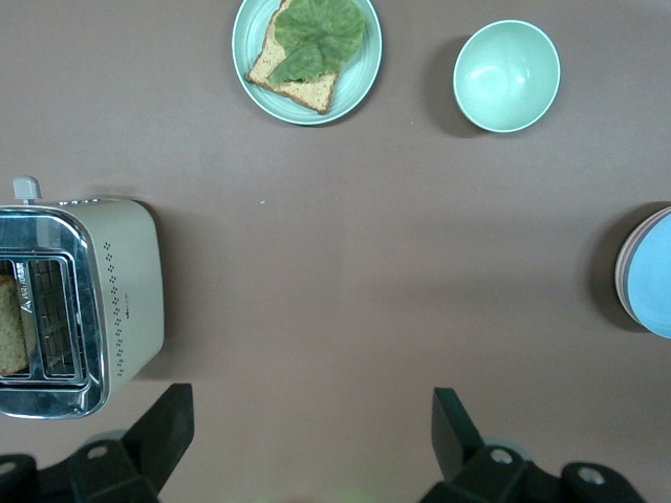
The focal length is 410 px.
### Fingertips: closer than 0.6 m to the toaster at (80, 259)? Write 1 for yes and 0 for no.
1

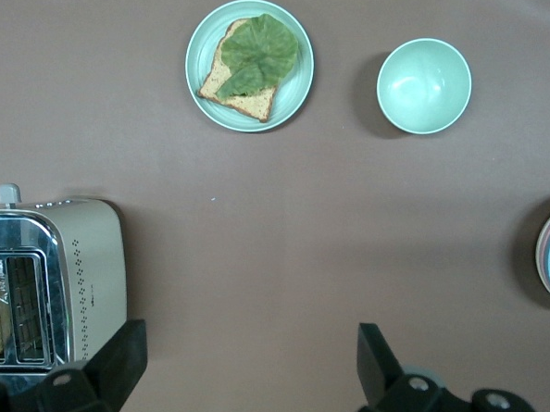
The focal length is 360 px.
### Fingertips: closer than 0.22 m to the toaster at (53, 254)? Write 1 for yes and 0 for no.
0

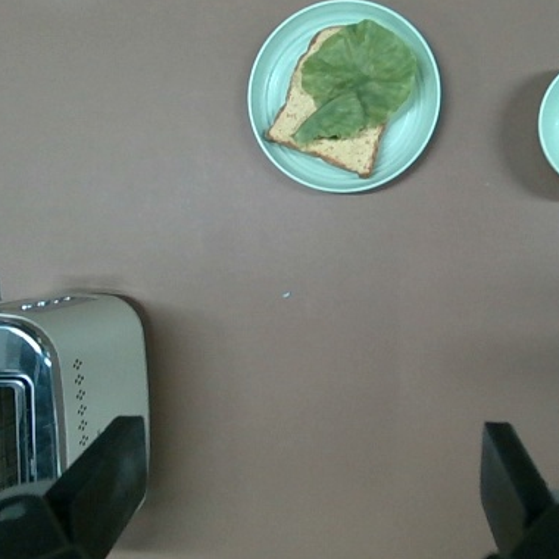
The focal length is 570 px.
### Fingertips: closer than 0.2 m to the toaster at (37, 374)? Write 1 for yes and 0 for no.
0

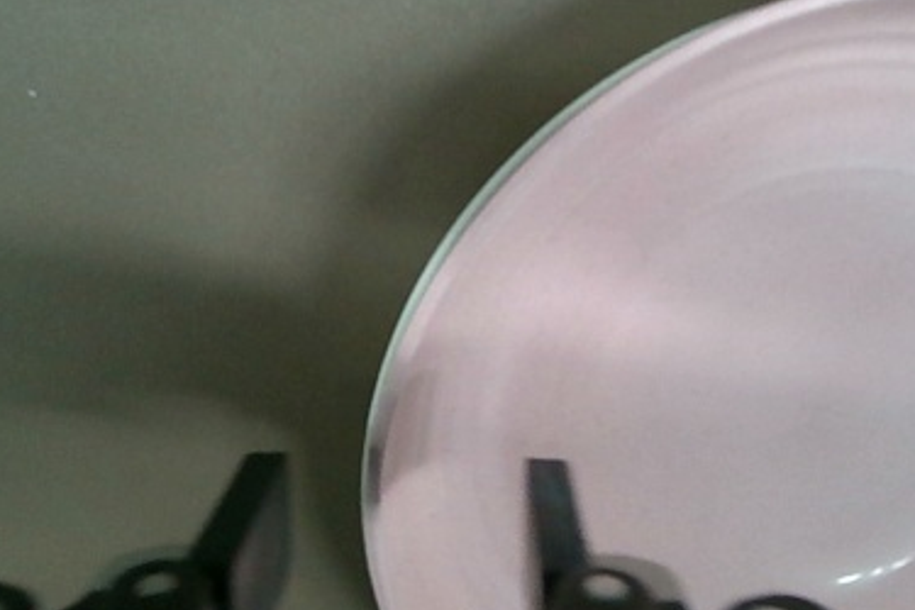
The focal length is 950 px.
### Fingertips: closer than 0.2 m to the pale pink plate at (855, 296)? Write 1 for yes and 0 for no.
1

